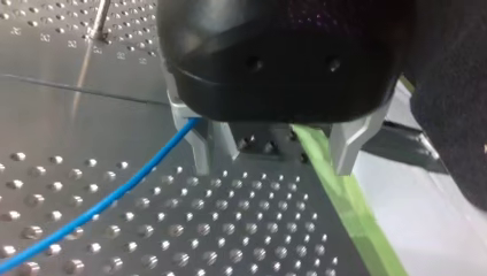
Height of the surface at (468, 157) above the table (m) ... 0.027
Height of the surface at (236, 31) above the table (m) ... 0.161
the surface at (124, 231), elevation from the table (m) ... 0.000
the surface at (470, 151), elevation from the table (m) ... 0.034
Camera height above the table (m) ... 0.190
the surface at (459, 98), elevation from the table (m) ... 0.071
